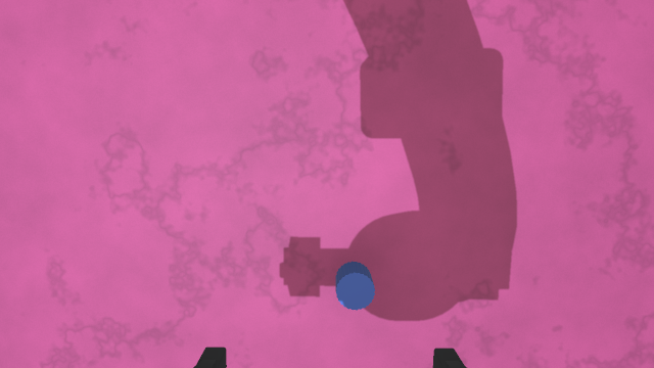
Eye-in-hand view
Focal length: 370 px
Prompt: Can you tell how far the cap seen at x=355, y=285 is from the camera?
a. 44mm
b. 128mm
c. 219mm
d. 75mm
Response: c. 219mm

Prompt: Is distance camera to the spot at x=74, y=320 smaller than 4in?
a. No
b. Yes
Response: a. No

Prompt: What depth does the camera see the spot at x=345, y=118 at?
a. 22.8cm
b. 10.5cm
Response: a. 22.8cm

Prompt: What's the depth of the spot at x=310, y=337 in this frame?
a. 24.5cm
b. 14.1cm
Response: a. 24.5cm

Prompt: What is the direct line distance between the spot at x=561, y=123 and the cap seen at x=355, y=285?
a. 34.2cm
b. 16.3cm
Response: b. 16.3cm

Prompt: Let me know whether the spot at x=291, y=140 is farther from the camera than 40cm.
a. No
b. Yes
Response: a. No

